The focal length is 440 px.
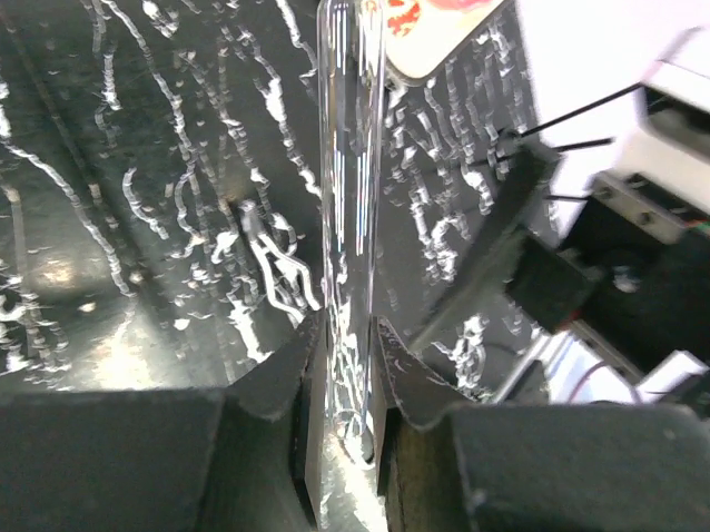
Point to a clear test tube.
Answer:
(351,188)

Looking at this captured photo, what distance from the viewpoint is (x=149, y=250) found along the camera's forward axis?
23.6 centimetres

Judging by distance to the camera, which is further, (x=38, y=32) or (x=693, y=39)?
(x=38, y=32)

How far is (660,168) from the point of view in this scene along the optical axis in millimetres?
178

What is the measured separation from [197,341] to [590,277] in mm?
216

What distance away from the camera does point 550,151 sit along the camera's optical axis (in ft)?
0.649

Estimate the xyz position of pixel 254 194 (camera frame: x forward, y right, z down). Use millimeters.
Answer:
(279, -65, -46)

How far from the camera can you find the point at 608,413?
0.111 ft

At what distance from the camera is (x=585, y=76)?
1.827 ft

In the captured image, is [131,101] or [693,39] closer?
[693,39]

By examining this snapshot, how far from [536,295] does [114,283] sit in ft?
0.747

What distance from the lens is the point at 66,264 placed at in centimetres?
20.9

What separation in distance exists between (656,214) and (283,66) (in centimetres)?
23.6

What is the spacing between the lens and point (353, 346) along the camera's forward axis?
145mm

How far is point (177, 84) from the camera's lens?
24.5 centimetres

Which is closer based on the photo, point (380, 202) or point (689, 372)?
point (689, 372)

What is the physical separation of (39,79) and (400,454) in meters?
0.235

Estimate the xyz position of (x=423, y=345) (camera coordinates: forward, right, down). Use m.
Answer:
(0.236, 0.037, 0.043)
